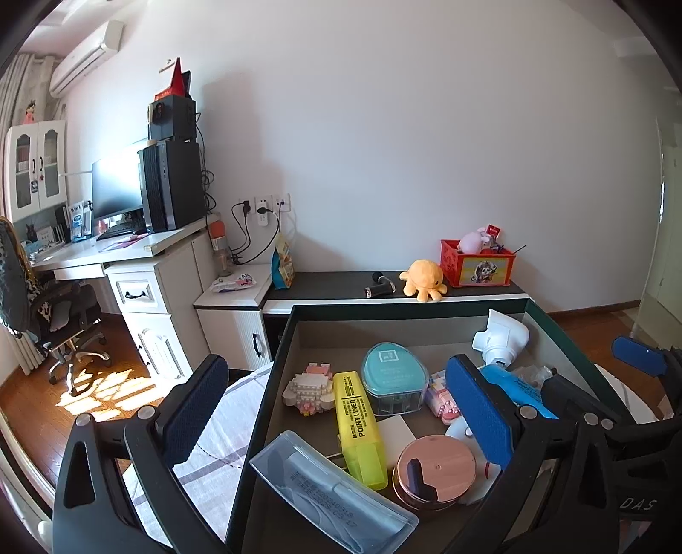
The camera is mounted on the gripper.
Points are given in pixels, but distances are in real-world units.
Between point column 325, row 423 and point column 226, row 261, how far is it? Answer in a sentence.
A string stretched from point column 226, row 261 to point column 325, row 423 would measure 112 centimeters.
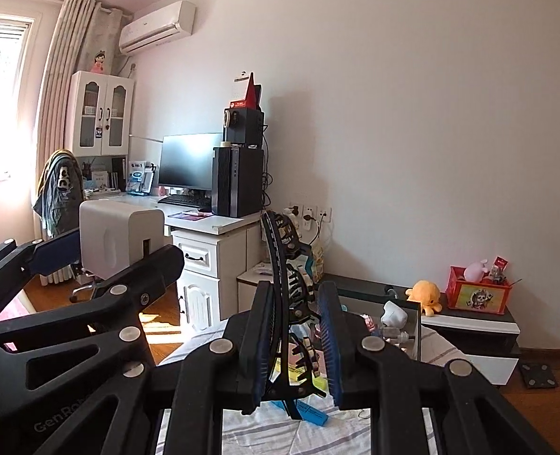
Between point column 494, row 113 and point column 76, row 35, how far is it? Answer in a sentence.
A string stretched from point column 76, row 35 to point column 494, row 113 would measure 313 centimeters.
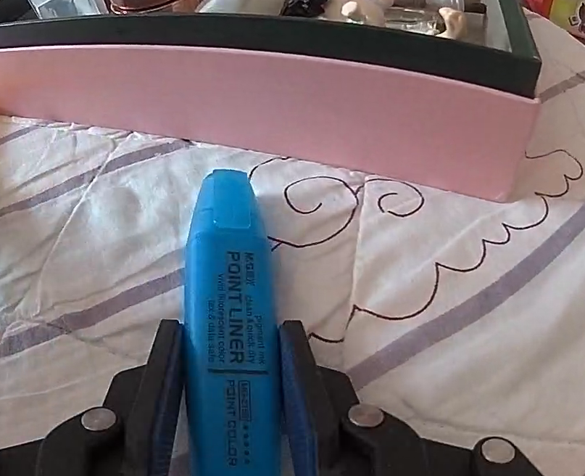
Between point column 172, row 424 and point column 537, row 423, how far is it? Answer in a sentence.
A string stretched from point column 537, row 423 to point column 172, row 424 would measure 10 centimeters.
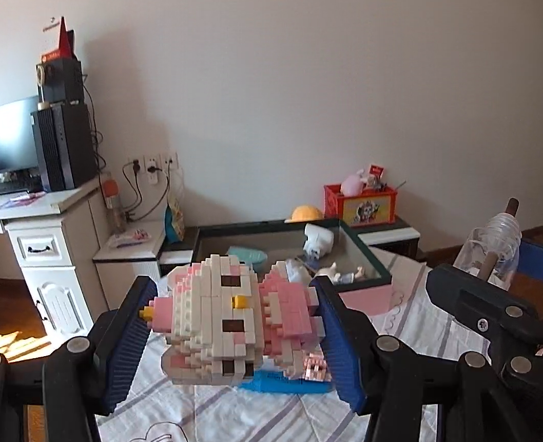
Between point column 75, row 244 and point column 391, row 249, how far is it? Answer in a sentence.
A string stretched from point column 391, row 249 to point column 75, row 244 would measure 135 centimeters.
